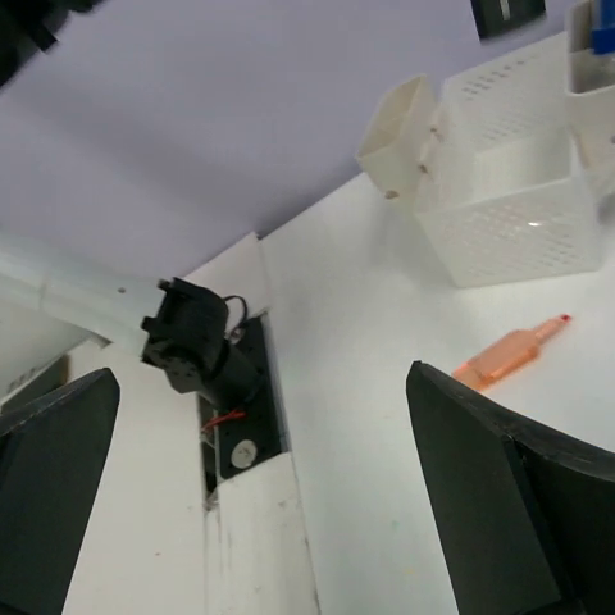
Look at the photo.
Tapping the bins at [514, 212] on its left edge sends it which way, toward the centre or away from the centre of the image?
away from the centre
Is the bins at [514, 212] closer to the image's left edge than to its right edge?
no
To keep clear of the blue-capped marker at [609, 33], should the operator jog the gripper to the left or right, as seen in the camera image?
left
